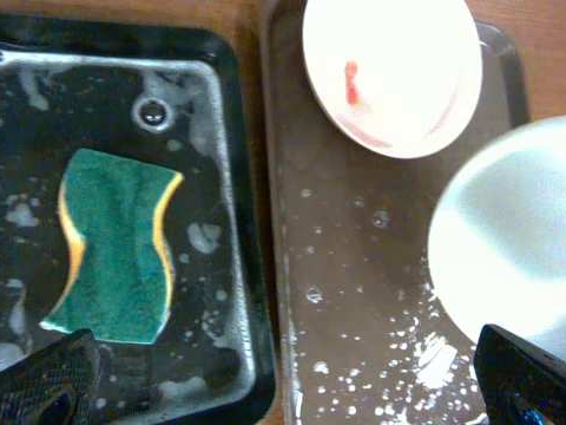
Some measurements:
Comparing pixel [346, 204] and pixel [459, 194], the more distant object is pixel [346, 204].
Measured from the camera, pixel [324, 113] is 0.335 metres away.
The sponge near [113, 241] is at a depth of 0.265 metres.
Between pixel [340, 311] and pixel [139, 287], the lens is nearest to pixel [139, 287].
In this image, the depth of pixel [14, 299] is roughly 0.242 metres.
